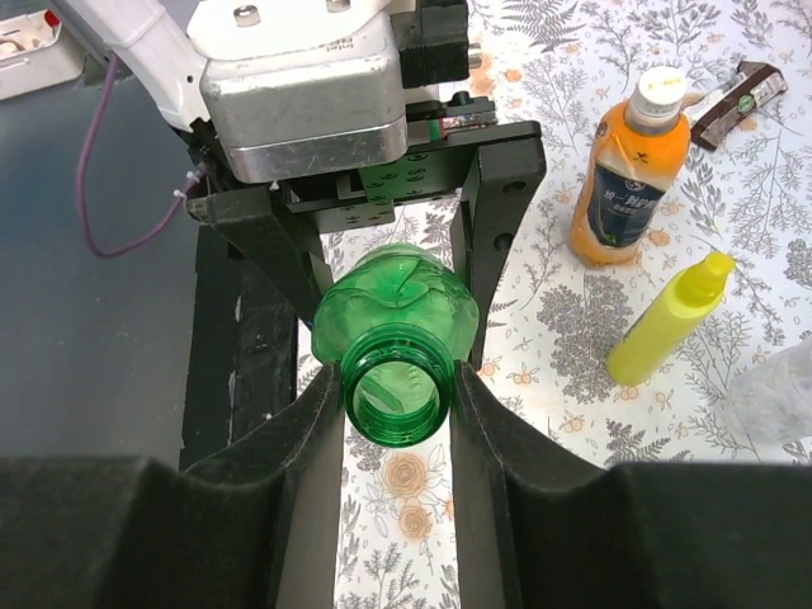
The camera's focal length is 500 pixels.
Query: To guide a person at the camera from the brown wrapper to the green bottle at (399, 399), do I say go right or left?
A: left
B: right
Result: A
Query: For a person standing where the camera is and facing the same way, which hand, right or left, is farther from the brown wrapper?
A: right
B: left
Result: B
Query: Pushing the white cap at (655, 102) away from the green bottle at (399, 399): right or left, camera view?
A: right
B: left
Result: A
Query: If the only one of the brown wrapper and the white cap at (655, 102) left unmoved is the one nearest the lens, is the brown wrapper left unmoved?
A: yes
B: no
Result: B
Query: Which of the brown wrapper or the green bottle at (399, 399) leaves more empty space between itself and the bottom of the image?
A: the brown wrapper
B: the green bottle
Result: A
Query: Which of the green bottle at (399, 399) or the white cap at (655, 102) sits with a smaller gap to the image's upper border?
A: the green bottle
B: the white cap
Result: B
